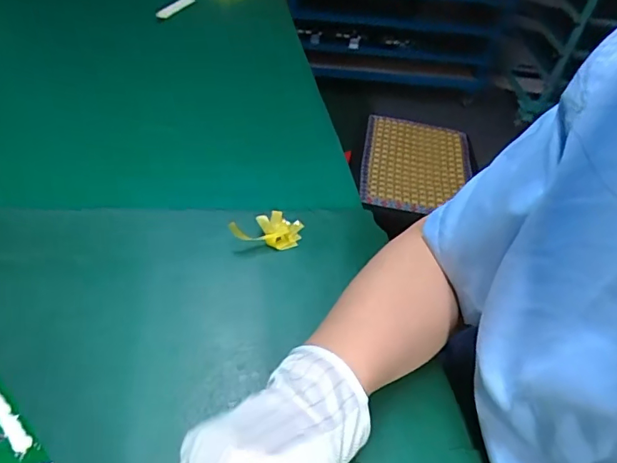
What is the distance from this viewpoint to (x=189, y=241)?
1.487 ft

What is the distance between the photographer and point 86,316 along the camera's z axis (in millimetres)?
393

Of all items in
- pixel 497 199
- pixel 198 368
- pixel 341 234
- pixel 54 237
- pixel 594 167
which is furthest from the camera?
pixel 341 234

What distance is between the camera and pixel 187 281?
42.5 centimetres

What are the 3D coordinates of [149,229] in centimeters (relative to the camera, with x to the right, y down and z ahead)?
(-15.2, -0.2, 45.6)

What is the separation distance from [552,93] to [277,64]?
170.0cm

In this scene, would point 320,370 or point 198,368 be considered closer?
point 320,370

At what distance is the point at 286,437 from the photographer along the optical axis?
0.798ft

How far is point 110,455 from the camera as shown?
0.32 meters

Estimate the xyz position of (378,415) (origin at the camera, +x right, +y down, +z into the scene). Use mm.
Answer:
(49, 129, 351)

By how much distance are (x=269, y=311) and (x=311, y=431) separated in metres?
0.17

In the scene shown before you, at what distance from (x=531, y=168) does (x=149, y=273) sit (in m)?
0.31

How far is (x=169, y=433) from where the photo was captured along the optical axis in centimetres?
33.0

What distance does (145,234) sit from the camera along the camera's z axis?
1.479ft

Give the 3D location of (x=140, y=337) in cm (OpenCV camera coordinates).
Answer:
(-13.7, 8.6, 38.8)

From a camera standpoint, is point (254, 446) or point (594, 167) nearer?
point (254, 446)

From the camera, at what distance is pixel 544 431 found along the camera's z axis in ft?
0.94

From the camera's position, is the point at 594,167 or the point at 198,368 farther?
the point at 198,368

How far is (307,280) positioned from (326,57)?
1811mm

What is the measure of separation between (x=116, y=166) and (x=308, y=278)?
27.34 inches

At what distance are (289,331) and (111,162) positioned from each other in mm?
737

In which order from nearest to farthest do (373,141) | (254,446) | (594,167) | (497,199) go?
(254,446), (594,167), (497,199), (373,141)

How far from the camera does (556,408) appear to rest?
0.898 feet
